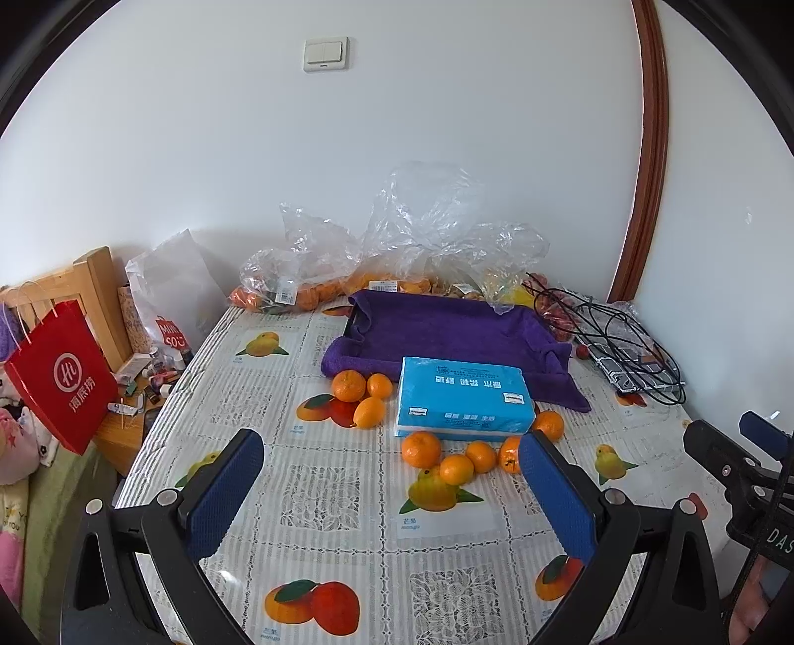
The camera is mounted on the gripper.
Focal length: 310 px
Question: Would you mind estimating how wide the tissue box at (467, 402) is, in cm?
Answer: 9.3

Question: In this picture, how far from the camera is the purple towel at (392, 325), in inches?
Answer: 20.8

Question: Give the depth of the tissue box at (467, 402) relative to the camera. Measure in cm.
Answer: 31.8

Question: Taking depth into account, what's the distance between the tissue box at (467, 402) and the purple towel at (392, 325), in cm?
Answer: 24.5

